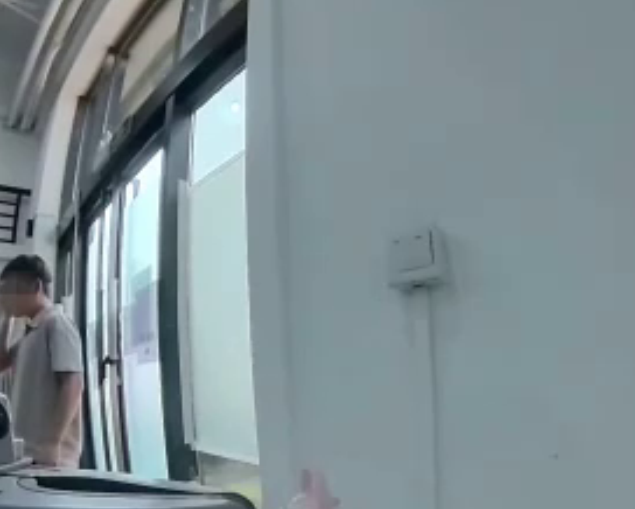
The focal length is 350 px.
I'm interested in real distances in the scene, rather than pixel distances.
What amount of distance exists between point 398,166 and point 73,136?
450.7cm

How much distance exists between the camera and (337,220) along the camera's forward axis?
0.66 meters

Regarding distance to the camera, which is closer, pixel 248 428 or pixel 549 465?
pixel 549 465

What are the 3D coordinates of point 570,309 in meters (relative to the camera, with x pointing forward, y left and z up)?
(0.382, -0.318, -0.054)

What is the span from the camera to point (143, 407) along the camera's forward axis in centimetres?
170.0

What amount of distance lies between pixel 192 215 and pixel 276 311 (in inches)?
45.87

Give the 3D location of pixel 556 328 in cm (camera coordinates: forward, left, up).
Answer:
(38.7, -30.4, -8.0)

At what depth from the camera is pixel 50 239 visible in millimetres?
3295

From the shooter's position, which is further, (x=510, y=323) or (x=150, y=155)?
(x=150, y=155)

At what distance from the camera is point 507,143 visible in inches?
19.19

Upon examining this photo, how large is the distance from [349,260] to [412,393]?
0.828ft

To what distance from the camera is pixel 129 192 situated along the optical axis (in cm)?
227.5

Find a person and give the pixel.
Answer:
(33, 360)

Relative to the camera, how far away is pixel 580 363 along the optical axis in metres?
0.36

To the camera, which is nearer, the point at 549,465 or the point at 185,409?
the point at 549,465

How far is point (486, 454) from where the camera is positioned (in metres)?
0.40

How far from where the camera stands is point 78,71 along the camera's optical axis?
142.48 inches

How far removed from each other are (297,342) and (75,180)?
370.3 cm
